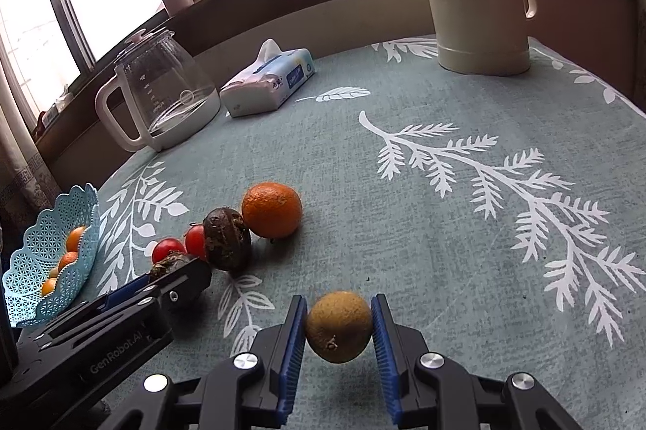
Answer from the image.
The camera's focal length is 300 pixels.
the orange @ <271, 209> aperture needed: 3.9cm
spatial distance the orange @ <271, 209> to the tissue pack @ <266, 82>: 24.8cm
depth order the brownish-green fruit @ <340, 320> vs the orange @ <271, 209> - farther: The orange
